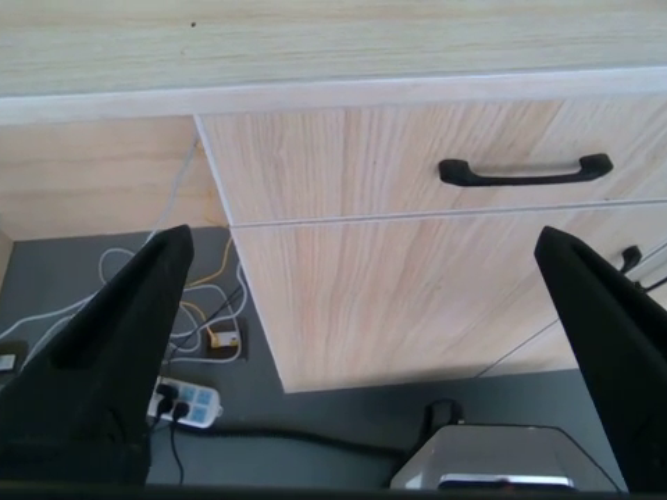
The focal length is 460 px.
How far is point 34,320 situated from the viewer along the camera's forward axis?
1.087 m

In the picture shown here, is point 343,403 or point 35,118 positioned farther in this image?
point 343,403

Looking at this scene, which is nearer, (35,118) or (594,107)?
(35,118)

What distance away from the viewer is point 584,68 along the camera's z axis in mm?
273

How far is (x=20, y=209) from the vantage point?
107.0cm

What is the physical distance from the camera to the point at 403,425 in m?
1.043

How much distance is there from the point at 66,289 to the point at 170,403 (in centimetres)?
39.5

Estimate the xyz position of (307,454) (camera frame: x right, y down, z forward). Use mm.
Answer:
(-56, 446, 1006)

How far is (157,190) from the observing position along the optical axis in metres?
1.057

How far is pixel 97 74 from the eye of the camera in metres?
0.258

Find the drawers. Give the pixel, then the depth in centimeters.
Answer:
(446, 264), 49.3 centimeters

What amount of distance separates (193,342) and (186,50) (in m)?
0.909

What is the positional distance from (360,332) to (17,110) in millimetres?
511

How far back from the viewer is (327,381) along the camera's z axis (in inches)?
36.97

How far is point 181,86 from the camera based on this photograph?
0.256 m

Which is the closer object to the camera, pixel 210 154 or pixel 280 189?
pixel 210 154

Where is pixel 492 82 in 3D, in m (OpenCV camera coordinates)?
(0.093, -0.097, 0.271)

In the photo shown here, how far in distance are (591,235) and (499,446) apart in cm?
53.0
